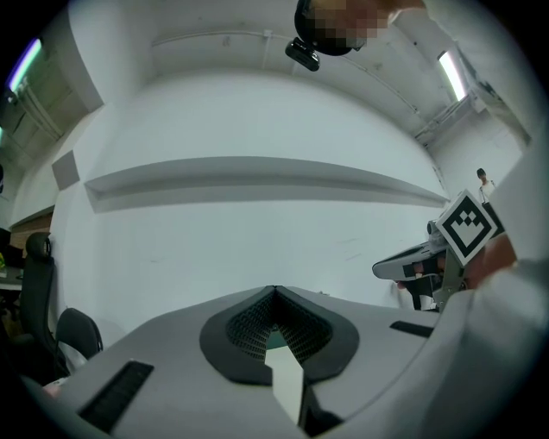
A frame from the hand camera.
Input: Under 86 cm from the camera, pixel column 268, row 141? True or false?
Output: true
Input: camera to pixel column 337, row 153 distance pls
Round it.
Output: Roughly 70 cm.
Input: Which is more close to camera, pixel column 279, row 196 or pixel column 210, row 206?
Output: Looks like pixel column 210, row 206.
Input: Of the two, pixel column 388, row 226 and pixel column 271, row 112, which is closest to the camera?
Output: Pixel column 271, row 112 is nearer the lens.
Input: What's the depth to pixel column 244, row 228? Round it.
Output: The depth is 62 cm.
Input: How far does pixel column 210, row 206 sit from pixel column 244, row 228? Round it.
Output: My estimate is 21 cm.
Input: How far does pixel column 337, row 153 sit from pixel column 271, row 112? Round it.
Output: They're about 49 cm apart.
